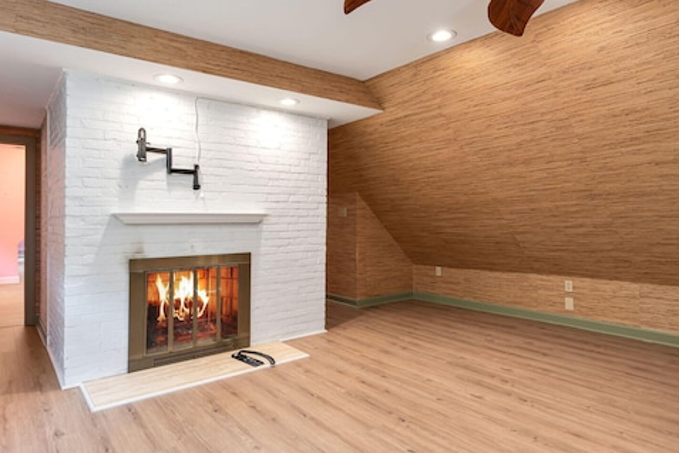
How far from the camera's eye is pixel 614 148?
11.9ft

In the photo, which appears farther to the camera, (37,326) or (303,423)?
(37,326)

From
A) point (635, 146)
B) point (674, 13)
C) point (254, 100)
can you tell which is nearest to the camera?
point (674, 13)

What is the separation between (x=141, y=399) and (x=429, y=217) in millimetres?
3969

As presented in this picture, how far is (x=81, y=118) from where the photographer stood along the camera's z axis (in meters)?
3.39

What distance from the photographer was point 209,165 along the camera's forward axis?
13.3 feet

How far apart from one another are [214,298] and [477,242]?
3361 mm

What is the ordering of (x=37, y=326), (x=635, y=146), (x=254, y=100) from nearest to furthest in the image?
(x=635, y=146), (x=254, y=100), (x=37, y=326)

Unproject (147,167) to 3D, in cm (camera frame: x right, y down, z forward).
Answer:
(-162, -50, 370)

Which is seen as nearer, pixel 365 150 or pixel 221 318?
pixel 221 318

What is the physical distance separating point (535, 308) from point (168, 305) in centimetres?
435

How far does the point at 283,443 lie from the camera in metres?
2.58

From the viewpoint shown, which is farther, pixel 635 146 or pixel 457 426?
pixel 635 146

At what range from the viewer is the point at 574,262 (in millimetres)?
5099

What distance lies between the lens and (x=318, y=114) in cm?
472

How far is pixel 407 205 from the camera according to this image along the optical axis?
5.90 meters

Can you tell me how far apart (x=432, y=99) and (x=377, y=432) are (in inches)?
114

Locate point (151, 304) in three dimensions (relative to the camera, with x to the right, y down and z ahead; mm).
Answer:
(-1619, 664, 3811)

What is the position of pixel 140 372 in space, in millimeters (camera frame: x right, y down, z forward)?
(-1638, 1194, 3650)

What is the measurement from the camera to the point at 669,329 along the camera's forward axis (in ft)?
15.1

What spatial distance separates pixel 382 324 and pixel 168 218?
2.89 m

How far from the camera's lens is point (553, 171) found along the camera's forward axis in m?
4.15

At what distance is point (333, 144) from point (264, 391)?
135 inches
